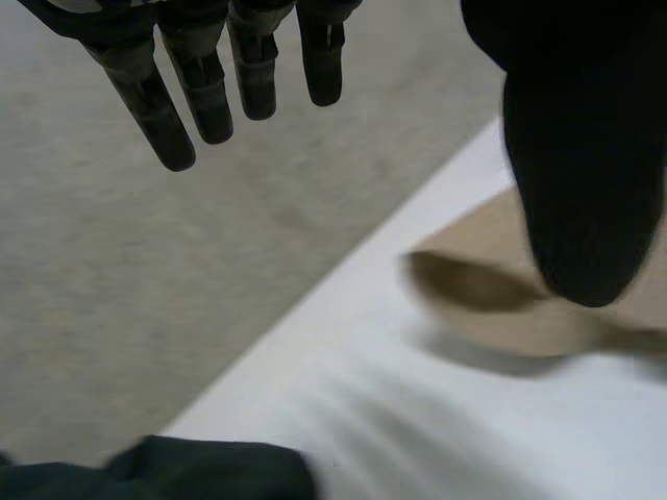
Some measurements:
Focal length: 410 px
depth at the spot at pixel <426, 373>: 0.304 m
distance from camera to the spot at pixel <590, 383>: 0.220 m
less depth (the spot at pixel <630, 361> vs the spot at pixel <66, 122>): the spot at pixel <630, 361>
